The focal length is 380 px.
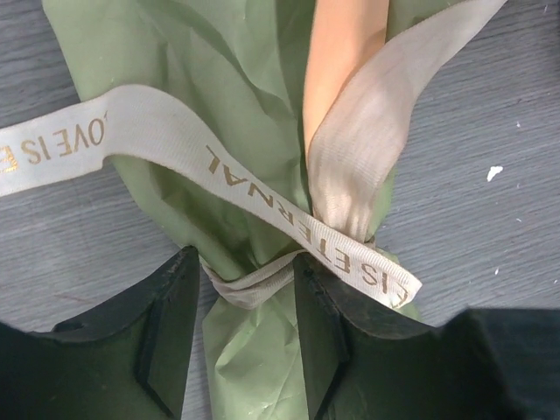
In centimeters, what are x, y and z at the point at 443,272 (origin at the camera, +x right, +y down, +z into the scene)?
(9.3, 3.6, 22.4)

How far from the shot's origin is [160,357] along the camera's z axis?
0.078 metres

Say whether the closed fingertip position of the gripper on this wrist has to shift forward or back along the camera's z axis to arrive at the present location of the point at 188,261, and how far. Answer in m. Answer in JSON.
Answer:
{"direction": "back", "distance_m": 0.022}

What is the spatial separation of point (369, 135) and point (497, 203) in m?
0.131

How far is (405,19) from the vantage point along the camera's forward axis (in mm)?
143

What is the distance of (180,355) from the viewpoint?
0.103m

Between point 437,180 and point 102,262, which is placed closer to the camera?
point 102,262

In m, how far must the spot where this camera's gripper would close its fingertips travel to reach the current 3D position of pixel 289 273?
0.019

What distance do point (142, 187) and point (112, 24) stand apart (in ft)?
0.195

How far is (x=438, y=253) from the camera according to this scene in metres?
0.219

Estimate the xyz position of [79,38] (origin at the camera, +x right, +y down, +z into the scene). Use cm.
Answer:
(-7.3, -6.2, 13.1)

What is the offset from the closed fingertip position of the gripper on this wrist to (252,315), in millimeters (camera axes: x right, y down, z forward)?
(2, 27, 15)

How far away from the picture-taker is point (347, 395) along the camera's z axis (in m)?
0.061

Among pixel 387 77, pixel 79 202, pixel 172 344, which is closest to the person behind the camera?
pixel 172 344

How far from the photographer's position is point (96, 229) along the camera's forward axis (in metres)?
0.159

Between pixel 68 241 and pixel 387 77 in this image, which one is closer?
pixel 387 77

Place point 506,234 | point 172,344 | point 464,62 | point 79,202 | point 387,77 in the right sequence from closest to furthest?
point 172,344 < point 387,77 < point 79,202 < point 464,62 < point 506,234

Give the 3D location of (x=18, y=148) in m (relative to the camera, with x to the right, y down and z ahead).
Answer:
(-0.103, -0.024, 0.140)

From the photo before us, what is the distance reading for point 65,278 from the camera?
0.161 metres

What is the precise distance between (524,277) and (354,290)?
0.643 feet

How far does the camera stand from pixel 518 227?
0.231 metres

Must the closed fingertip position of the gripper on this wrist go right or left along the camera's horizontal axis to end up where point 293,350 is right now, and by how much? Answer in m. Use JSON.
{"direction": "right", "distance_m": 0.020}

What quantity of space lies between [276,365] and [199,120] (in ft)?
0.375

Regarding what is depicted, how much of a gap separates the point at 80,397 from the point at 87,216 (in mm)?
124

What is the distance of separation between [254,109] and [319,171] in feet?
0.112

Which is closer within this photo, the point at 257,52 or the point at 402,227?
the point at 257,52

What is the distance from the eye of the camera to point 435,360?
0.040 meters
